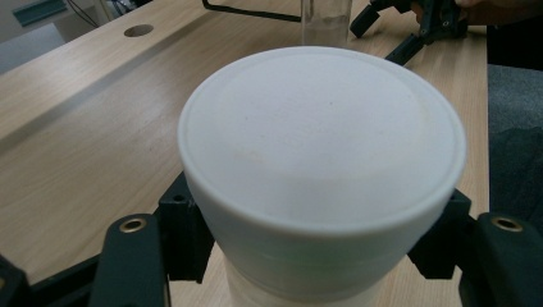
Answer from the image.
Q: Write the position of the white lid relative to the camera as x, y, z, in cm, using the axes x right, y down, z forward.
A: 1.1, -0.3, 6.3
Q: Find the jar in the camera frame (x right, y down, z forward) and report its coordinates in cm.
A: 1.0, 0.4, 5.7
